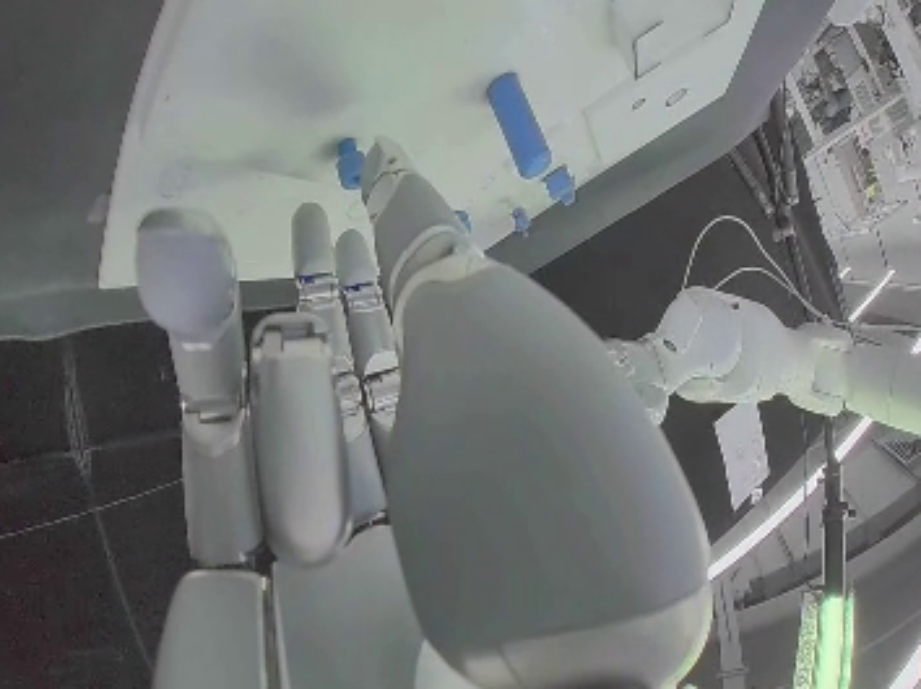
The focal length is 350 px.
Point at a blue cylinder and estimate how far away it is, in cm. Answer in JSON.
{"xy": [511, 107], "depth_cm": 14.6}
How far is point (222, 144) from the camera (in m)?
0.113
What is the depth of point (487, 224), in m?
0.357
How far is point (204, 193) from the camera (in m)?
0.128
